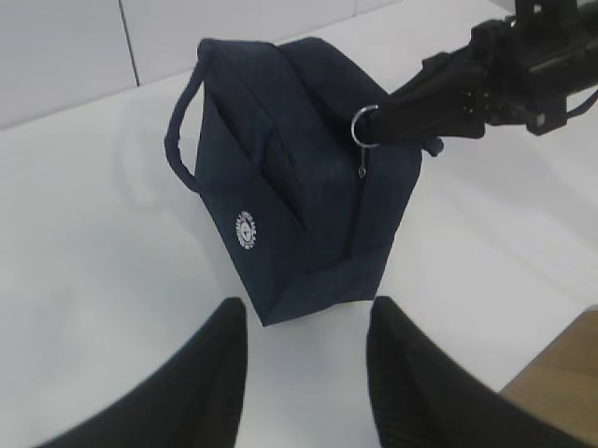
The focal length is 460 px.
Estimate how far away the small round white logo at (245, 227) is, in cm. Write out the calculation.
Actual size ≈ 3.3 cm
Edges: (243, 211), (248, 249)
Size in pixels = √((248 - 243)² + (249 - 211)²) = 38 px
Distance from the camera = focal length × actual size / size in pixels = 460 × 3.3 / 38 = 39.9 cm
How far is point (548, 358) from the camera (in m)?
0.448
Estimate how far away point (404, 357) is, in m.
0.087
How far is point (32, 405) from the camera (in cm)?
37.9
